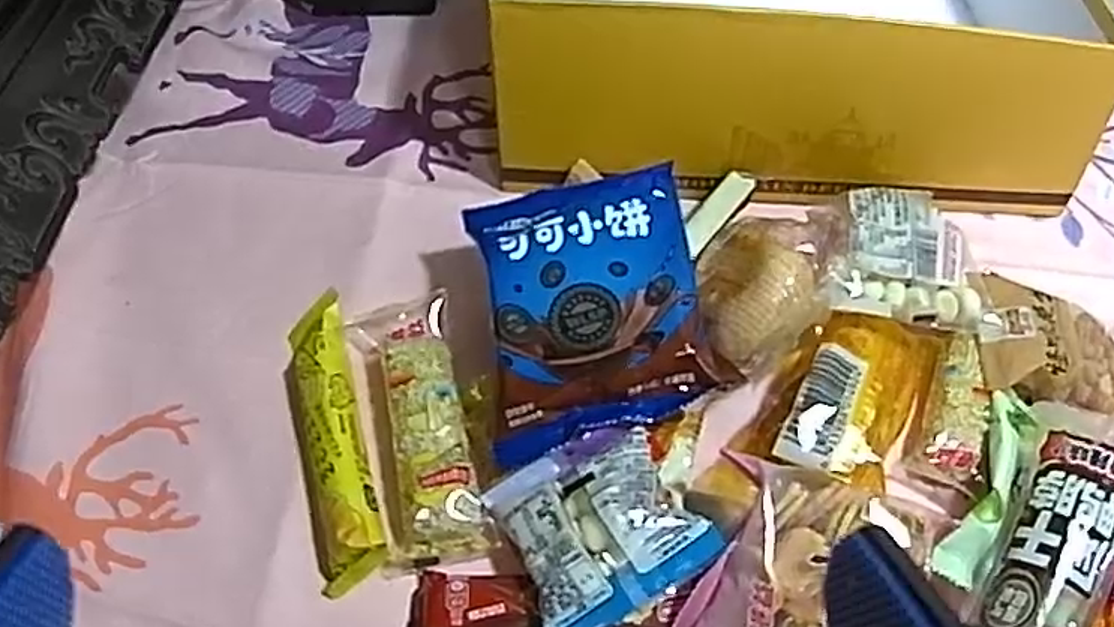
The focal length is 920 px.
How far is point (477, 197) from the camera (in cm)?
47.9
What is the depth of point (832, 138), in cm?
41.8
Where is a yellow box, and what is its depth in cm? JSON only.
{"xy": [955, 47], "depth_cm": 36.4}
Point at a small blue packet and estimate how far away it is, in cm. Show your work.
Pixel: (589, 270)
Edge pixels: (495, 334), (696, 293)
Size in the image = √((696 - 495)² + (334 - 293)²) = 205 px
Real size ≈ 8.1 cm
Distance from the camera = focal length × real size / size in the image = 920 × 8.1 / 205 = 36.4 cm
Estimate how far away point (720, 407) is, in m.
0.386
